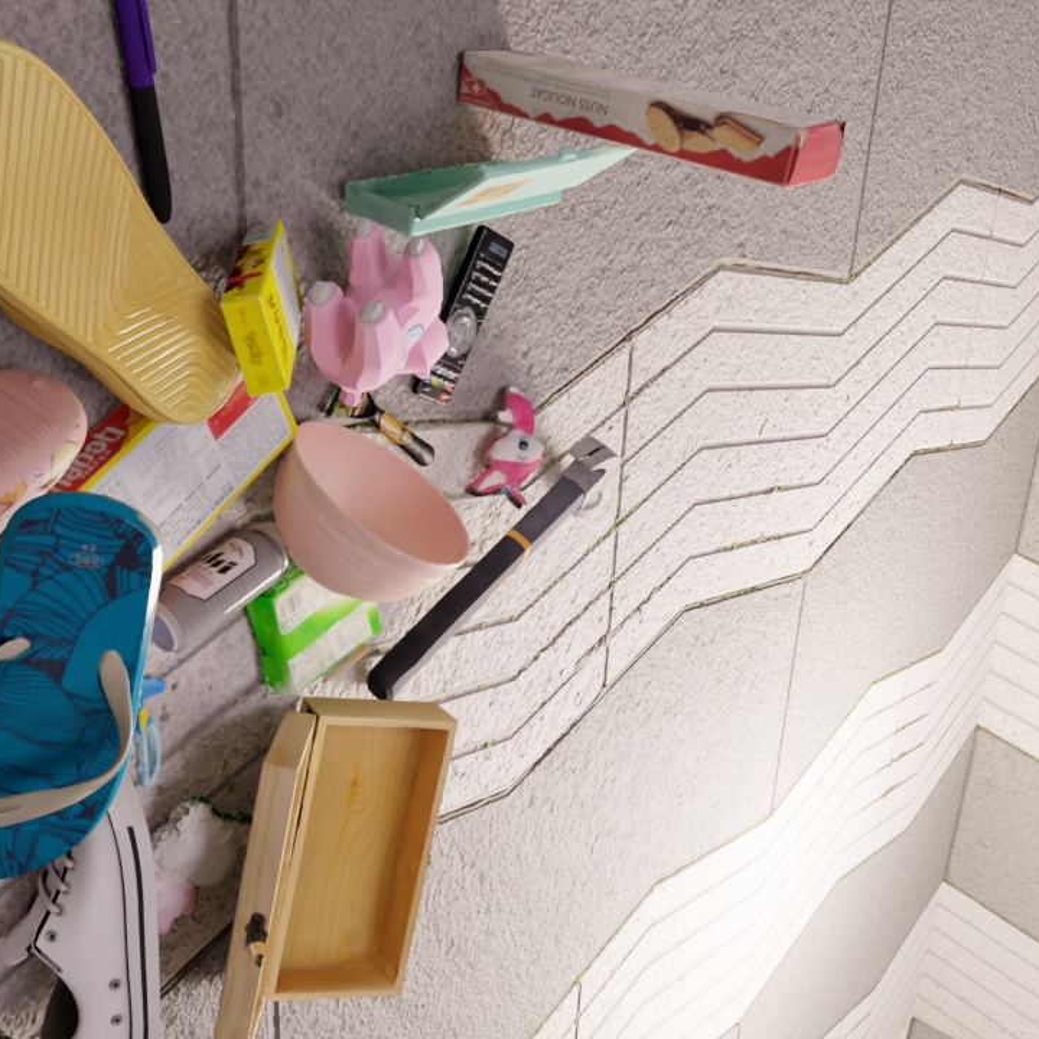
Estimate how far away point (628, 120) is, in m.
0.904
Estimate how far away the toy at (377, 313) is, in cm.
92.4
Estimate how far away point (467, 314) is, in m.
1.036
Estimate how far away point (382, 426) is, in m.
1.008
